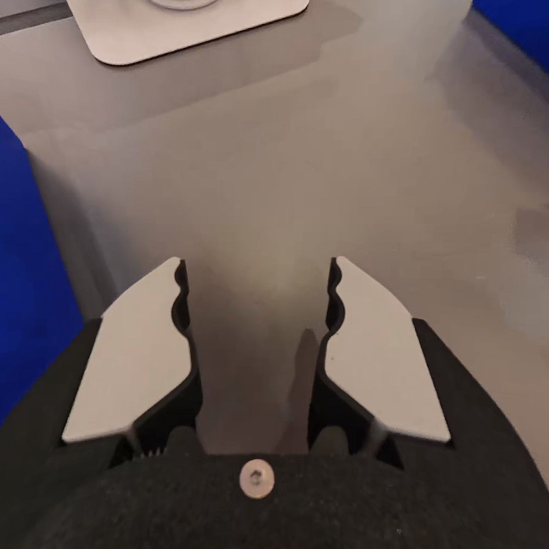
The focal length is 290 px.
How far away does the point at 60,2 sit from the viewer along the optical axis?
0.932 ft

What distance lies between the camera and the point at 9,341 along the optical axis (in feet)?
0.311

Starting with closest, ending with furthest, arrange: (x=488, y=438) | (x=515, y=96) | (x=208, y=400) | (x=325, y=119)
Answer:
(x=488, y=438)
(x=208, y=400)
(x=325, y=119)
(x=515, y=96)

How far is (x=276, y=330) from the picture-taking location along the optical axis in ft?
0.607

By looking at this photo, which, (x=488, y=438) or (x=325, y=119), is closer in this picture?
(x=488, y=438)

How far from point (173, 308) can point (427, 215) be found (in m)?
0.206

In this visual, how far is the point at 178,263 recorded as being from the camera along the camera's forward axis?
0.116m

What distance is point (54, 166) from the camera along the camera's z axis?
0.216m

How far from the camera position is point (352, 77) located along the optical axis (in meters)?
0.272

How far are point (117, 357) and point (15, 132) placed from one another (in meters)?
0.264

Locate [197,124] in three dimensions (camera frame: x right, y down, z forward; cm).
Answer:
(-6.6, -12.6, 24.1)

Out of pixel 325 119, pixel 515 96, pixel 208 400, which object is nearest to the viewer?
pixel 208 400

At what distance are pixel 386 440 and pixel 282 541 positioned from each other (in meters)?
0.030

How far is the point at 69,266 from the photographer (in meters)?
0.189

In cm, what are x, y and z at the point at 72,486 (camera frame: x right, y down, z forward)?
(-3.6, 3.8, 4.9)

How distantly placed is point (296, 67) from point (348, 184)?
0.442 ft

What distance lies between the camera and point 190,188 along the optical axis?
0.715 feet

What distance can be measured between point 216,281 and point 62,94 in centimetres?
22.2

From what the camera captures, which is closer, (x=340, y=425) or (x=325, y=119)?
(x=340, y=425)

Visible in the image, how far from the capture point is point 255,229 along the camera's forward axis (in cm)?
20.9

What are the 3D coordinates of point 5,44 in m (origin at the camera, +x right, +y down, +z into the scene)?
(-0.251, -0.213, 0.258)

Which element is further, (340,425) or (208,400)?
(208,400)

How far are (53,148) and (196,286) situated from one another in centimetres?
16.7
